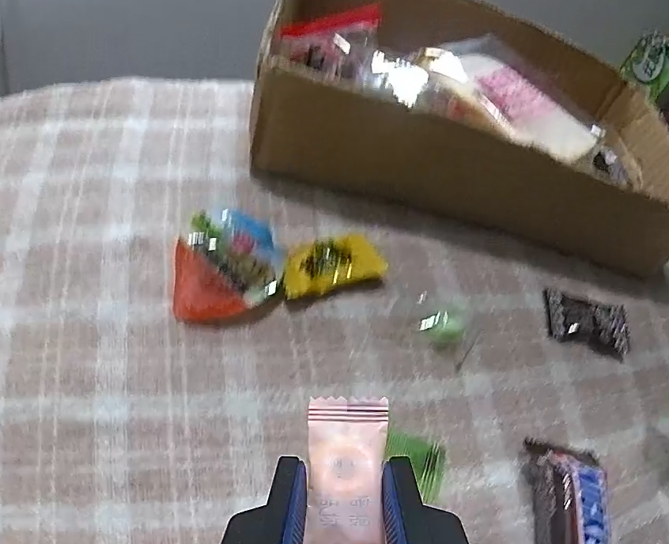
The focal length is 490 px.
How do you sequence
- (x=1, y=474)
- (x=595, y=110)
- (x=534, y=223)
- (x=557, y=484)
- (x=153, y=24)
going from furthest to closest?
(x=153, y=24) → (x=595, y=110) → (x=534, y=223) → (x=557, y=484) → (x=1, y=474)

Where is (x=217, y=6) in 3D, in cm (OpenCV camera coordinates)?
(-16.4, -38.1, 60.3)

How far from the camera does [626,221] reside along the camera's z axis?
0.221 meters

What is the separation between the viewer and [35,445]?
0.138 meters

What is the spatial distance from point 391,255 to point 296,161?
0.062 metres

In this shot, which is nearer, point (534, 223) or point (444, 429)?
point (444, 429)

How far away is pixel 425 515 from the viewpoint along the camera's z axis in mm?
88

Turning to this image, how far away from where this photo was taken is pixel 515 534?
0.514 ft

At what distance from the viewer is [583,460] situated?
168 millimetres

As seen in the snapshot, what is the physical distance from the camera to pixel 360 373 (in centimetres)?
18.4

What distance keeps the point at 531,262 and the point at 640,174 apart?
0.136 metres

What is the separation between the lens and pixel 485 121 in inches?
9.71

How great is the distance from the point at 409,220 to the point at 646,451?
0.168 metres

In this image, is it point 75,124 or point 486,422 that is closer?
point 486,422

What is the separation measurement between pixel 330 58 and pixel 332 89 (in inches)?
1.83

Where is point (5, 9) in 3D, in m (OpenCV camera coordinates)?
(-0.454, -0.391, 0.494)

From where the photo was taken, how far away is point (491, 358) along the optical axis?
7.97 inches

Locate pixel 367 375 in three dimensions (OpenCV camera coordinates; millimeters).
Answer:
(13, 40, 184)

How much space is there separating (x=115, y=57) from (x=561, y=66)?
600mm

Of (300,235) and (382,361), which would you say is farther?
(300,235)

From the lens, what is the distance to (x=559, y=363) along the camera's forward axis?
21.1 centimetres

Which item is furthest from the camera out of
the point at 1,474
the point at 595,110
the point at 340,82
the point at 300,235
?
the point at 595,110

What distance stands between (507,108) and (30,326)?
0.255m
